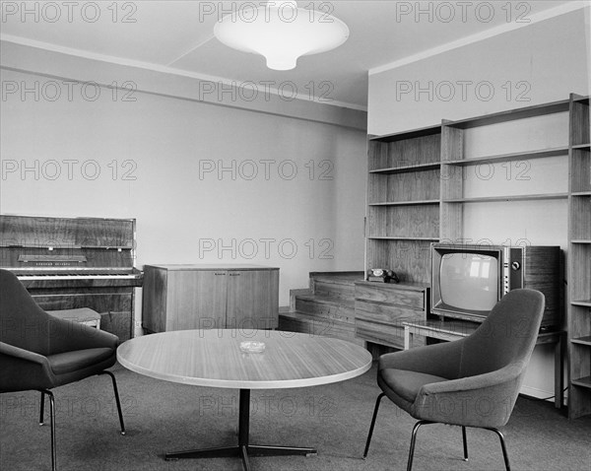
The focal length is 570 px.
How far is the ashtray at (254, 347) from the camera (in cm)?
281.6
